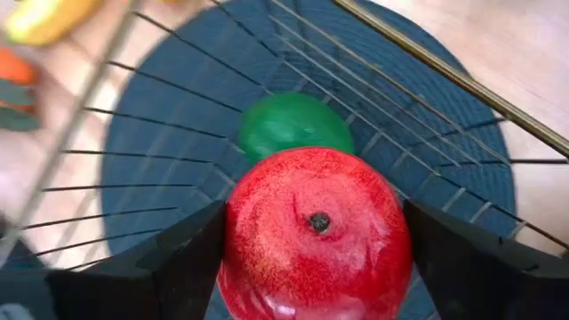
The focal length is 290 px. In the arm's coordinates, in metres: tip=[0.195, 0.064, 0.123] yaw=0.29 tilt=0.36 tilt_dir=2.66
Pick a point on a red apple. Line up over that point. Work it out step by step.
Red apple: pixel (316, 235)
Going straight down, the gripper lands at: (313, 210)
Gap right in the picture: about 0.004 m
Gap up in the picture: about -0.001 m
Picture right, in the arm's axes = (cos(yaw), sin(yaw)) = (cos(0.29), sin(0.29)) = (0.958, 0.286)
Picture up, in the arm's axes = (-sin(yaw), cos(yaw)) = (-0.286, 0.958)
Move = gap right * picture right + gap up * picture up = 0.004 * (0.958, 0.286) + (-0.001) * (-0.286, 0.958) = (0.004, 0.000) m
Target = tip + move = (0.195, 0.064) + (0.004, 0.000) = (0.199, 0.064) m
Distance to move = sqrt(0.004^2 + 0.000^2) = 0.004 m
Lined up already (within 0.02 m)? 0.004 < 0.02, so yes
